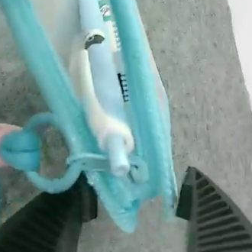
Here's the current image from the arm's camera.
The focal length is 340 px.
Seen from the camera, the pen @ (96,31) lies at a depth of 14 cm.
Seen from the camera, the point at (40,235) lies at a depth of 10 cm.
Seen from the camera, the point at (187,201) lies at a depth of 12 cm.
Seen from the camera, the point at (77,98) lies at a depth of 12 cm.
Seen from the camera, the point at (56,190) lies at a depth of 12 cm.
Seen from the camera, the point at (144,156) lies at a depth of 12 cm.
